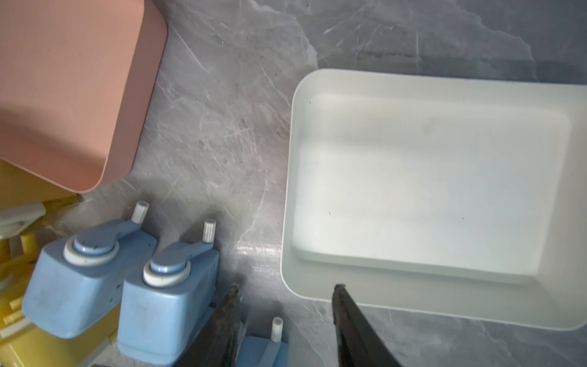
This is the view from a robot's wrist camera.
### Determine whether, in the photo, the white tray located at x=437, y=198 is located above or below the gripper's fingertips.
above

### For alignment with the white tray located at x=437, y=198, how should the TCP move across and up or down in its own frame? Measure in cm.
right 15, then down 2

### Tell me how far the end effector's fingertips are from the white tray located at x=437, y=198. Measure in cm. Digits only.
19

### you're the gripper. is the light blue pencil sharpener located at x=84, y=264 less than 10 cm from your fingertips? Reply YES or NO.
NO

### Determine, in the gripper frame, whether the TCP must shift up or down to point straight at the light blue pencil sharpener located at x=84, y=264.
down

